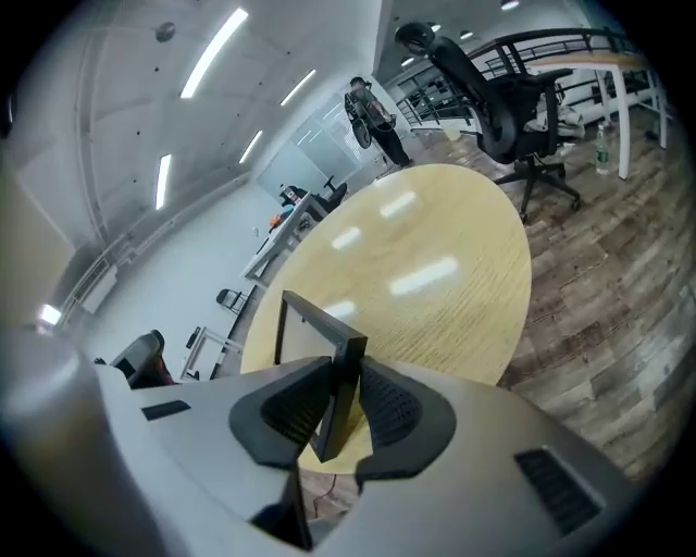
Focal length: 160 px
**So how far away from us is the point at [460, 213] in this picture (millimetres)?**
Approximately 166 millimetres

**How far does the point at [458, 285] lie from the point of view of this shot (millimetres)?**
Approximately 125 millimetres

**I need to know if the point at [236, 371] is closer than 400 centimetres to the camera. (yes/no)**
Yes

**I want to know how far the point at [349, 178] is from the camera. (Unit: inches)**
Approximately 196.6 inches

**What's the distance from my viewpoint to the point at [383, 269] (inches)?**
Approximately 8.2 inches

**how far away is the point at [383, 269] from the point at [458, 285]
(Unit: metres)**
Approximately 0.097 metres

